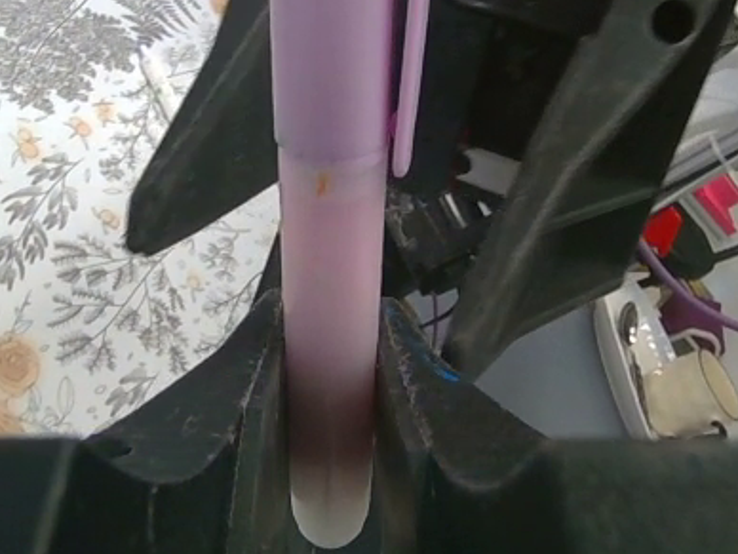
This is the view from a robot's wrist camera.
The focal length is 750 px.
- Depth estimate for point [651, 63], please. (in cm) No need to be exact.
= 14
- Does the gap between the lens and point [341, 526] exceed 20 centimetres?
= No.
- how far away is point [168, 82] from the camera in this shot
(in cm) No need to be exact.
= 56
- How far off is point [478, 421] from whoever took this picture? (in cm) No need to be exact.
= 8
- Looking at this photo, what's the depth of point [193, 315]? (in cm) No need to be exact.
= 47
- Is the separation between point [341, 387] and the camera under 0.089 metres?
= No.
